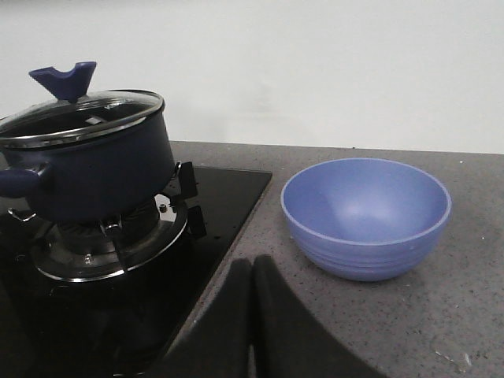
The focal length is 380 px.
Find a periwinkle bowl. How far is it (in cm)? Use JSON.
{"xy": [366, 218], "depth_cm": 41.6}
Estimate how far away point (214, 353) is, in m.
0.07
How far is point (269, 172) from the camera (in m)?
0.56
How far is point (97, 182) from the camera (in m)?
0.36
